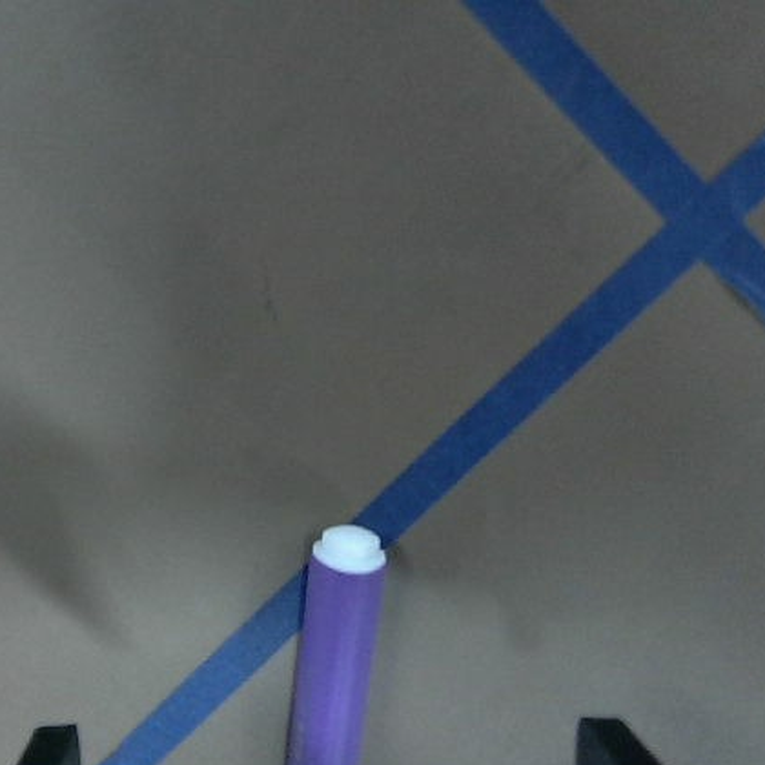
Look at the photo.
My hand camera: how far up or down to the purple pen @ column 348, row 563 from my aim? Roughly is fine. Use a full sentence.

In the gripper's frame, the purple pen @ column 348, row 563 sits relative to its pointing line, up or down, at 0.03 metres up.

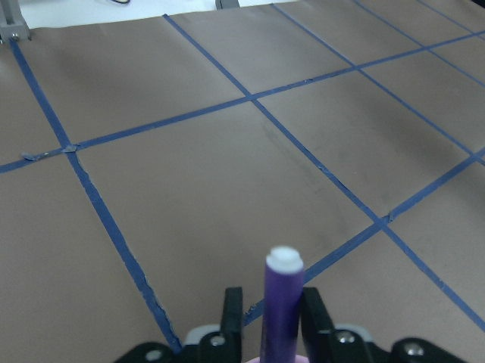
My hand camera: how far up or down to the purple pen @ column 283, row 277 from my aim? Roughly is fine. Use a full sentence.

In the gripper's frame, the purple pen @ column 283, row 277 sits relative to its pointing line, up or down, at 0.02 metres up.

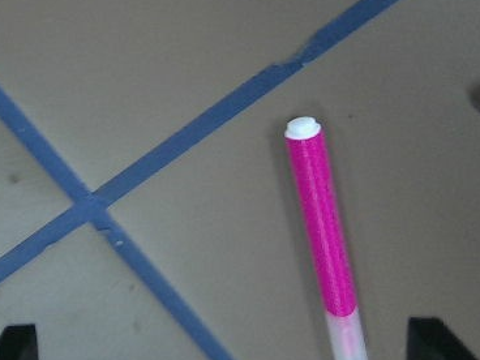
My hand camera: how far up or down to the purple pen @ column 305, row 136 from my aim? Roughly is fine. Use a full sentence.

In the gripper's frame, the purple pen @ column 305, row 136 sits relative to its pointing line, up or down, at 0.04 metres up.

